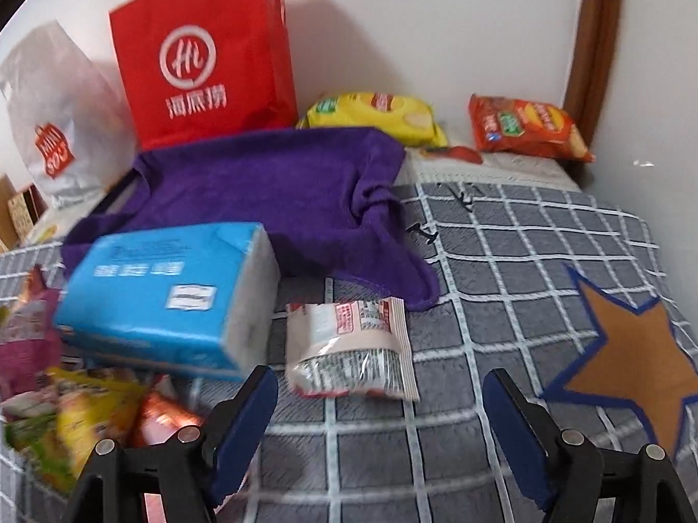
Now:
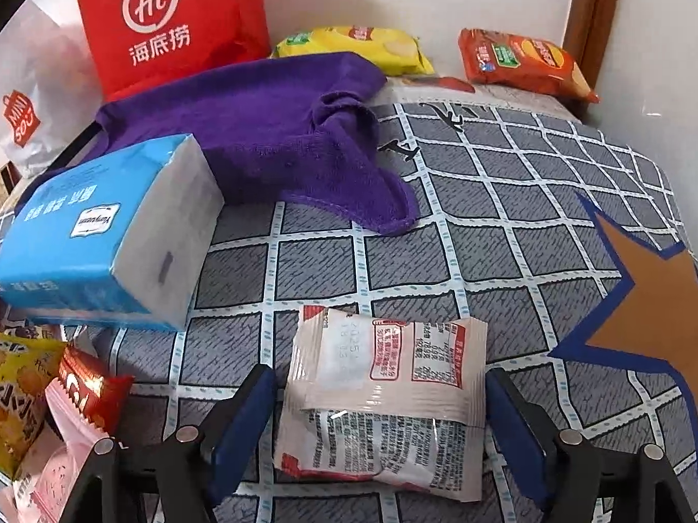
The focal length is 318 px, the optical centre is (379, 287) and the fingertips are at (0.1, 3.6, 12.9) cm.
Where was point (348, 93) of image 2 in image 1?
[381, 184]
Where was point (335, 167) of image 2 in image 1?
[376, 255]
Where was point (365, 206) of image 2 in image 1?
[399, 287]
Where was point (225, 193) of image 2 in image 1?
[281, 268]
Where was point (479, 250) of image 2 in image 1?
[484, 320]
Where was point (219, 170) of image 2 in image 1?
[280, 251]
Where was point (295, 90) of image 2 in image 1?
[328, 163]
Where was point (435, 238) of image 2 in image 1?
[452, 312]
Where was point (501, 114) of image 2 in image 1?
[506, 191]
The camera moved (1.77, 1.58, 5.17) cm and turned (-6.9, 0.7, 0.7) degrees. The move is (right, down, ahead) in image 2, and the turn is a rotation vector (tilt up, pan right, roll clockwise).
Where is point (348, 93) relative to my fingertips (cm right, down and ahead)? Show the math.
Same point in image 1: (381, 184)
Lens distortion: too large to triangulate
Estimated depth ≈ 17.2 cm
Right of the camera ≈ -1.9 cm
Down from the camera ≈ -12.2 cm
Offset = (right, down, depth) - fingertips = (-1.9, -12.2, 17.2) - (0.1, 3.6, 12.9) = (-2.0, -15.8, 4.3) cm
Is that point where the fingertips would close? no
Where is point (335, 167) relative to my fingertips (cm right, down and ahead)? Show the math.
Same point in image 1: (376, 255)
Lens distortion: too large to triangulate
Estimated depth ≈ 14.9 cm
Right of the camera ≈ -2.2 cm
Down from the camera ≈ -6.0 cm
Offset = (right, down, depth) - fingertips = (-2.2, -6.0, 14.9) - (0.1, 3.6, 12.9) = (-2.3, -9.6, 2.0) cm
Is that point where the fingertips would close? no
